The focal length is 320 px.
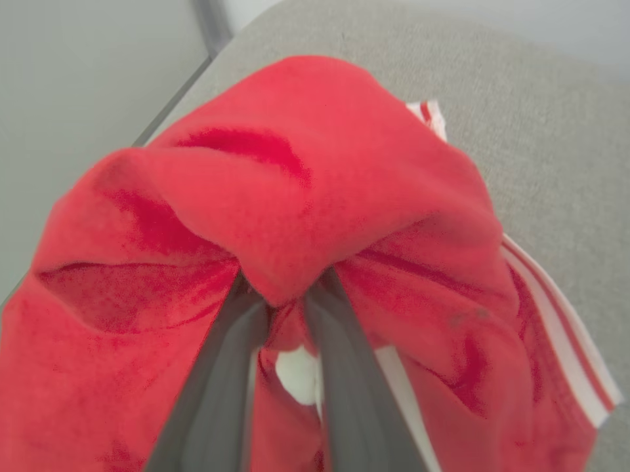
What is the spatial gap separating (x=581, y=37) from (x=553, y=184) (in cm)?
29.2

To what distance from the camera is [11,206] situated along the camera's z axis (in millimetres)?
394

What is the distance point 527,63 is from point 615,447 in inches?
10.00

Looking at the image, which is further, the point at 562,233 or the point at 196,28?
the point at 196,28

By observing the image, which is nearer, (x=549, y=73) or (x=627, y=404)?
(x=627, y=404)

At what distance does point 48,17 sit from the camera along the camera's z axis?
32.8 cm

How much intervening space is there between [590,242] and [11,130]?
1.849ft

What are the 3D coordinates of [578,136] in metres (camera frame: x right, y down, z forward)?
(0.176, -0.067, 0.212)

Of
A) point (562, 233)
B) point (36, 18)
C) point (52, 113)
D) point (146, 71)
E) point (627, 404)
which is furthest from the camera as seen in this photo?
point (146, 71)

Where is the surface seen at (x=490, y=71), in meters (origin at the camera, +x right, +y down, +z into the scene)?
(0.132, -0.125, 0.239)

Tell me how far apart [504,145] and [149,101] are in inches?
21.17

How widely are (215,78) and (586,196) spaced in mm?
269

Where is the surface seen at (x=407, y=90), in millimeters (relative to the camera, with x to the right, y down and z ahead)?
(66, -105, 228)

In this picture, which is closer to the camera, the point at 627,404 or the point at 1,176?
the point at 627,404

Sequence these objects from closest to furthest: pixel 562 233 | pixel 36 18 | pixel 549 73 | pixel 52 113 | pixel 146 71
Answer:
pixel 562 233
pixel 549 73
pixel 36 18
pixel 52 113
pixel 146 71

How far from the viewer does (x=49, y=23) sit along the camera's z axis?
13.10 inches

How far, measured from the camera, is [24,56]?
32.7 cm

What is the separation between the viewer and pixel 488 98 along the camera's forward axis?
22.6cm

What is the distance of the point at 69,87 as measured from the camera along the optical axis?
38.9cm

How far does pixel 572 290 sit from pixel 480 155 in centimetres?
9.3

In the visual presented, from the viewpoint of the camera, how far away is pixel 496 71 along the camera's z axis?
0.783 feet

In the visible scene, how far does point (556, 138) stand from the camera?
0.211 meters

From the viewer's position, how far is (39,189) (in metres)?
0.419
